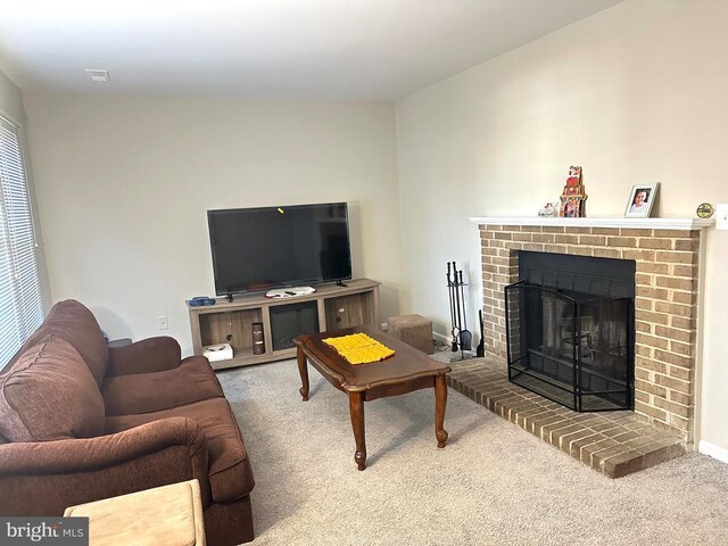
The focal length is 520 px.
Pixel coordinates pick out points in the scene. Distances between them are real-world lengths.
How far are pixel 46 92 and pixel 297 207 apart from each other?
2.24m

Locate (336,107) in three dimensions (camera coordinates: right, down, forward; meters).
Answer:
(-0.28, -1.65, 5.23)

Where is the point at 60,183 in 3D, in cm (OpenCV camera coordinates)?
(-255, -75, 439)

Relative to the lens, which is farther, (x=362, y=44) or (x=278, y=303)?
(x=278, y=303)

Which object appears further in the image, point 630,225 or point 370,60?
point 370,60

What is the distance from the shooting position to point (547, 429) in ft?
9.62

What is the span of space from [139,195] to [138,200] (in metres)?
0.05

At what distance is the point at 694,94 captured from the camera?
259 cm

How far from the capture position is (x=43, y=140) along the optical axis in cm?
431

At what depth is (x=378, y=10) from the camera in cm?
280

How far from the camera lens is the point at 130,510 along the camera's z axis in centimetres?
165

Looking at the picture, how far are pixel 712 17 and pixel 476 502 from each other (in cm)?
253

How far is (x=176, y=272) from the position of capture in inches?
189

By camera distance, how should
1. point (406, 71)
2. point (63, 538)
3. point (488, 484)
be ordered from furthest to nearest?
point (406, 71) → point (488, 484) → point (63, 538)

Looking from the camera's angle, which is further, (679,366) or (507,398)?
(507,398)

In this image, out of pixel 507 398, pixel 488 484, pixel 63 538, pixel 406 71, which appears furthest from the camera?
pixel 406 71

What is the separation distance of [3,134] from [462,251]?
3.51m

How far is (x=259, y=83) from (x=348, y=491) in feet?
10.6

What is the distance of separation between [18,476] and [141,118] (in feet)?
11.7

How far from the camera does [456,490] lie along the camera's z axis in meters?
2.52

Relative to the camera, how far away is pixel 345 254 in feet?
16.8

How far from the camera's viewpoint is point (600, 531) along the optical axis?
7.04 feet

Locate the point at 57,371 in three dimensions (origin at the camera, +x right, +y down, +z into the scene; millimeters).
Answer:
(-1253, 402, 2139)
